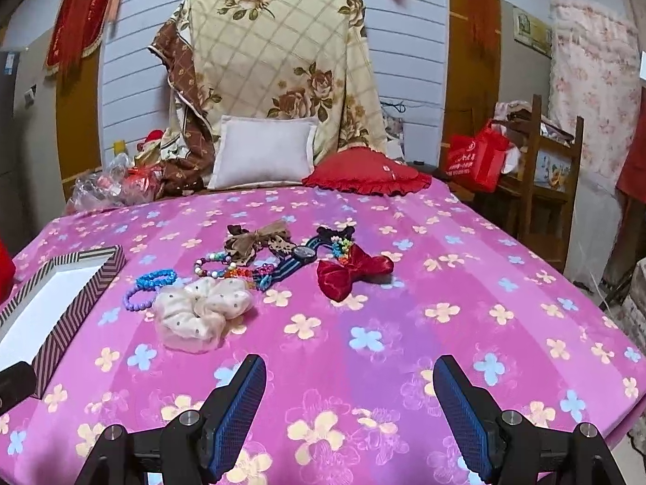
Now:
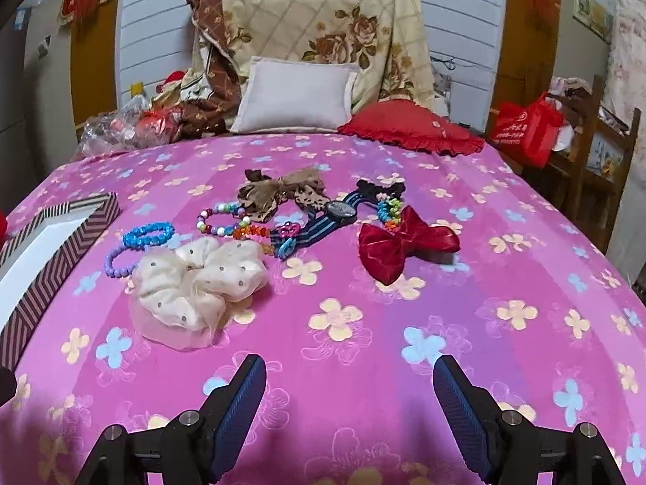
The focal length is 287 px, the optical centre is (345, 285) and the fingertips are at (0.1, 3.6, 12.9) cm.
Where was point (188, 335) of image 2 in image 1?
[200, 343]
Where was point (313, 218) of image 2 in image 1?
[283, 260]
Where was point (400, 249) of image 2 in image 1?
[348, 276]
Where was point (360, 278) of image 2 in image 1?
[319, 299]
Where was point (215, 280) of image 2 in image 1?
[219, 303]
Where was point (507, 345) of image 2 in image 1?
[432, 333]
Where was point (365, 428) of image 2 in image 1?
[325, 389]
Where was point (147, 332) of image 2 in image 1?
[169, 343]
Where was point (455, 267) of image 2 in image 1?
[392, 285]
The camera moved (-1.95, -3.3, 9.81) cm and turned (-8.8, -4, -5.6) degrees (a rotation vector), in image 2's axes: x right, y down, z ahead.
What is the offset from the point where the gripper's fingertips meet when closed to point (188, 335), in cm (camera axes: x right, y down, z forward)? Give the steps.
Match in image 1: (200, 343)
Lens distortion: significant, but it mostly cancels in the depth
Without the rotation = (200, 343) rotated by (8.8, 4, 5.6) degrees = (224, 284)
Shift in y = 284 - 335 = -51 px
Pixels from centre = 284 - 285 = -1 px
Depth = (focal length * move down - pixels from centre * move ahead) / shift = (287 * (-3.3) - (-1) * 9.81) / (-51) = (-947.1 - (-9.81)) / (-51) = -937.29 / (-51) = 18.4 cm
Right of the camera ~ -11.4 cm
Down from the camera ~ 3.6 cm
From the fingertips = (right, down, depth) - fingertips = (-11.4, 3.6, 18.4) - (0.1, 3.6, 12.9) = (-11.5, 0.0, 5.5) cm
If I closed now, would that point be between the fingertips? no
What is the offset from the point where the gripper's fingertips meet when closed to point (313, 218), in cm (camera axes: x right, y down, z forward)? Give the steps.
Match in image 1: (283, 260)
Lens distortion: small
Without the rotation = (283, 260) rotated by (8.8, 4, 5.6) degrees = (307, 210)
Shift in y = 210 - 218 = -8 px, too small to triangulate
Estimated depth ~ 31.1 cm
Right of the camera = (x - centre x) * depth / focal length = (313 - 345) * 31.1 / 287 = -3.5 cm
Down from the camera = (y - centre y) * depth / focal length = (218 - 285) * 31.1 / 287 = -7.3 cm
From the fingertips = (right, down, depth) - fingertips = (-3.5, -7.3, 31.1) - (0.1, 3.6, 12.9) = (-3.6, -10.9, 18.2) cm
If I closed now, would that point be between the fingertips? no
